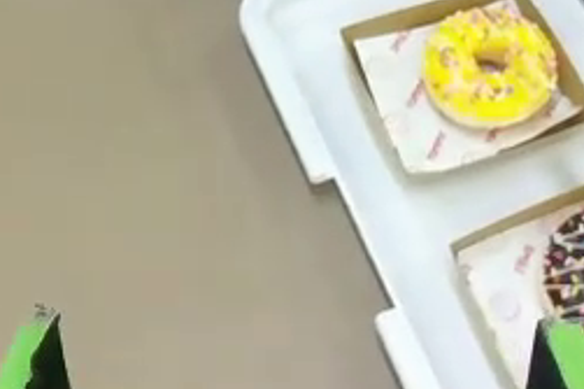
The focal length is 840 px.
Prompt: How wide is the yellow donut seen at x=489, y=61, for grasping purposes? A rough figure will do.
Response: 4 inches

Prompt: What's the range from the camera to the yellow donut seen at x=489, y=61? A rough figure will do.
Response: 23 inches

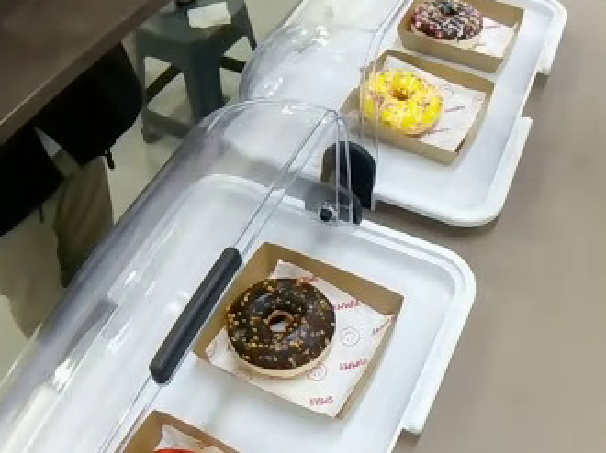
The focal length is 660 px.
Prompt: How wide is the chocolate donut seen at x=281, y=323, for grasping purposes? A rough figure will do.
Response: 4 inches

Prompt: What's the range from the camera to the cardboard tray seen at x=509, y=15? A rough figure will do.
Response: 33 inches

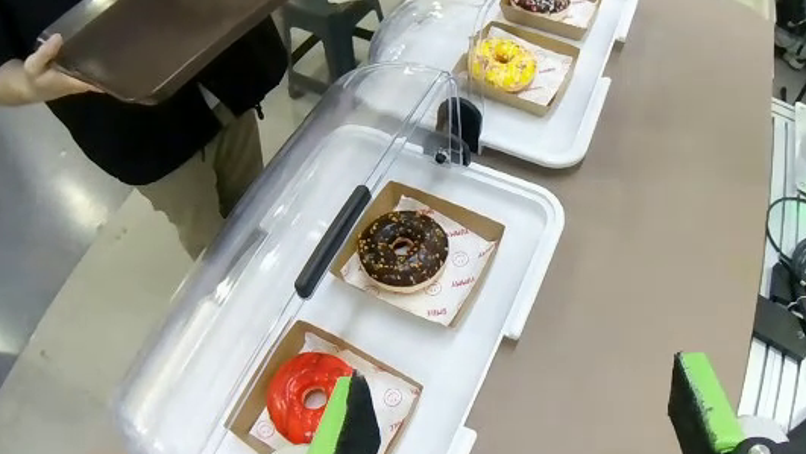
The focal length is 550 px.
Prompt: What's the range from the camera to the chocolate donut seen at x=404, y=248? A rough figure will do.
Response: 22 inches

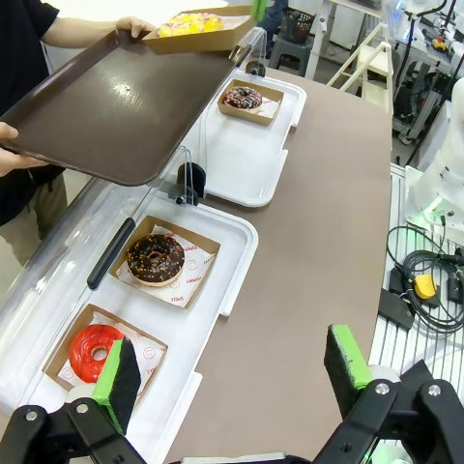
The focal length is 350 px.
Prompt: What's the range from the camera to the red donut seen at x=96, y=337? A rough figure will do.
Response: 19 inches

